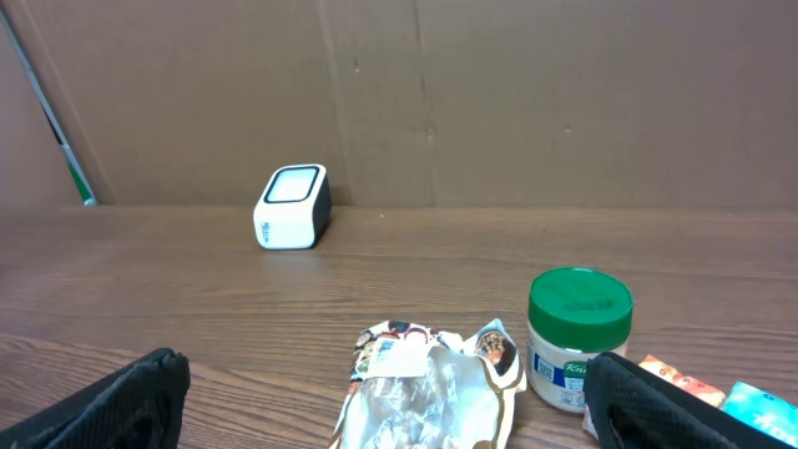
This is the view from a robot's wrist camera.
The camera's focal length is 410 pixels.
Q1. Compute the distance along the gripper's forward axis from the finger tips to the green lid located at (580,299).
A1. Roughly 153 mm ahead of the tips.

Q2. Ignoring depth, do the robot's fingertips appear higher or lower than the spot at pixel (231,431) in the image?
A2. The robot's fingertips are higher in the image.

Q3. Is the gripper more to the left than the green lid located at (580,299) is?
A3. Yes.

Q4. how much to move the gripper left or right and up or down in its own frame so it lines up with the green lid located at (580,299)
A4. Move 123 mm to the right and 88 mm down.

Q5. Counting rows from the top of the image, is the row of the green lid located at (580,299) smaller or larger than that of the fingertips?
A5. The row number is smaller for the green lid located at (580,299).

